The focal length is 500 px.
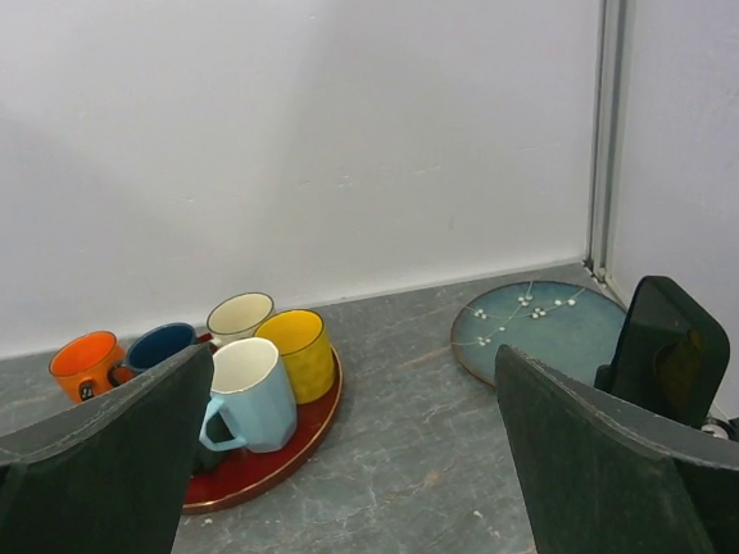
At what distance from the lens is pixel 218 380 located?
502mm

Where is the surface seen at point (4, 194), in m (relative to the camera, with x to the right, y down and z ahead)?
(-0.530, -0.120, 0.712)

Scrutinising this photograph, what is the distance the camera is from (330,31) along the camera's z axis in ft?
2.04

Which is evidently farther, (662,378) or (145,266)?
(145,266)

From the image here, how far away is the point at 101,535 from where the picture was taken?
0.278 ft

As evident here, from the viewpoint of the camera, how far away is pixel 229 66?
637mm

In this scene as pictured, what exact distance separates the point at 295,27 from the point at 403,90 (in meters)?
0.15

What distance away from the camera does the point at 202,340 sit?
71.7 centimetres

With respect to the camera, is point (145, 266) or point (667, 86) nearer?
point (667, 86)

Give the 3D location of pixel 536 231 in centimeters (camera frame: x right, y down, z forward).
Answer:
(25.5, -6.9, 77.3)

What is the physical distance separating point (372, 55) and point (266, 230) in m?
0.29

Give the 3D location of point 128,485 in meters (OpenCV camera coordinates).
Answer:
(-0.047, 0.040, 0.094)

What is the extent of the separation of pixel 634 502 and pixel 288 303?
76.8 centimetres

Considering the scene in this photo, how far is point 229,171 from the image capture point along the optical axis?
707 millimetres

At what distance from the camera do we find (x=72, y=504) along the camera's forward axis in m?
0.08

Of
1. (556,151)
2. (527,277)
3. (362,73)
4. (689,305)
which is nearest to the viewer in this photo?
(689,305)

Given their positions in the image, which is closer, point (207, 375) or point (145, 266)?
point (207, 375)

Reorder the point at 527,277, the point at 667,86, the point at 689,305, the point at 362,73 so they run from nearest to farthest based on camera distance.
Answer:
the point at 689,305 → the point at 667,86 → the point at 362,73 → the point at 527,277

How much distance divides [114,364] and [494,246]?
1.857 ft

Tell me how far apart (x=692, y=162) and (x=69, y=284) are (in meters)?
0.87

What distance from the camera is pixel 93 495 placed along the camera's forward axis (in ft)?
0.27

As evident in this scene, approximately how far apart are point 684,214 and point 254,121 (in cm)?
53.2

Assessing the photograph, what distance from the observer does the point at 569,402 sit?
9.9cm
